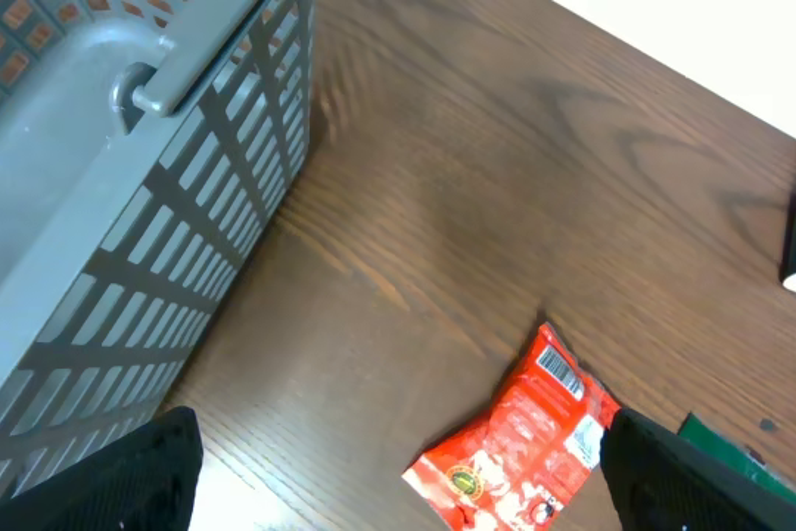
> How much left-right adjustment before the fingers are lined up with the red snack packet at pixel (498,478)? Use a full sentence.
The arm's lateral step to align the jaws with the red snack packet at pixel (498,478) is 76 mm to the right.
> Determine the axial distance between the fingertips and the red snack packet at pixel (498,478). Use a full sentence.
Along the tool axis, the red snack packet at pixel (498,478) sits beyond the tool tip by 178 mm.
